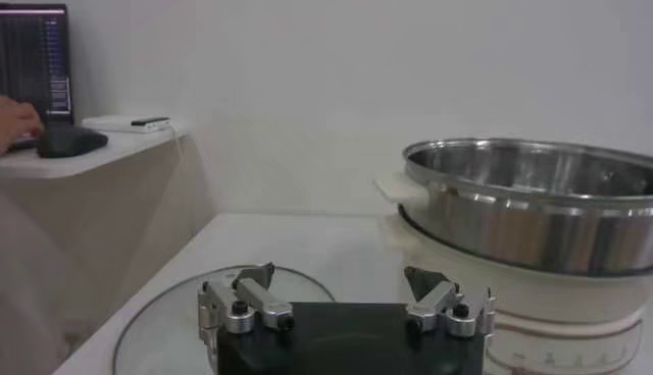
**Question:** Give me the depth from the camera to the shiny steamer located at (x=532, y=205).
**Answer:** Approximately 28.7 cm.

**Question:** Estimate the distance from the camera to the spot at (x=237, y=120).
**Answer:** It's about 75.2 cm away.

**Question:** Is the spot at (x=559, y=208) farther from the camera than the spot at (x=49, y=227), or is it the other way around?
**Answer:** the spot at (x=49, y=227)

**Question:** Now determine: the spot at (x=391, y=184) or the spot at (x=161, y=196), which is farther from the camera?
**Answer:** Probably the spot at (x=161, y=196).

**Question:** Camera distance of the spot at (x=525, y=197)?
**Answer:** Looks like 28.8 cm.

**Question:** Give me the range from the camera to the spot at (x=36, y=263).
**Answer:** Close to 92.7 cm.

